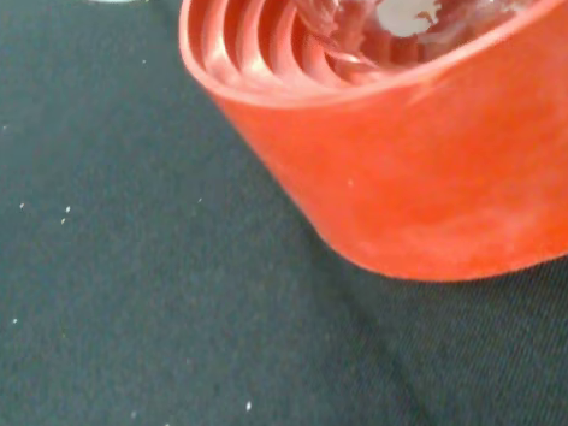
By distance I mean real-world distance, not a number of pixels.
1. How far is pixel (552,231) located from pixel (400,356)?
3.6 centimeters
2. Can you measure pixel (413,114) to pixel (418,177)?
1.4 centimeters
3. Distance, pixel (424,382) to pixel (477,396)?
1.0 centimeters
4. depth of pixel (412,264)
13.8 centimeters
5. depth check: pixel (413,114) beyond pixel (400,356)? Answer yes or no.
no
